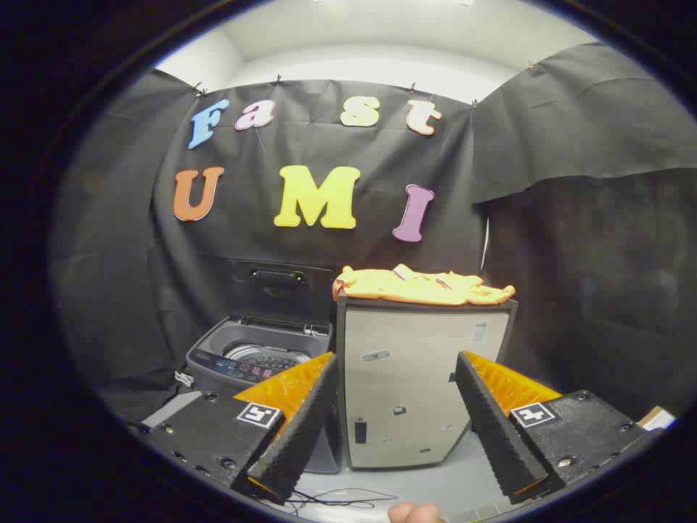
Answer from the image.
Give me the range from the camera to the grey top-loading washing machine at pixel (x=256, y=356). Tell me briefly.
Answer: Maybe 682 millimetres.
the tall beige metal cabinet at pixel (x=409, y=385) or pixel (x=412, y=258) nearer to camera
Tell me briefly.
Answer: The tall beige metal cabinet at pixel (x=409, y=385) sits closer.
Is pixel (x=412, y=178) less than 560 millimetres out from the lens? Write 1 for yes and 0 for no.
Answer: 0
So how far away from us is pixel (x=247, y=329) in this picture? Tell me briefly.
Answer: Looks like 715 millimetres.
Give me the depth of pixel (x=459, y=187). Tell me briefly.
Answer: I'd estimate 979 millimetres.
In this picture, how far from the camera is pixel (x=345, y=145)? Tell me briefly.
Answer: The depth is 984 millimetres.
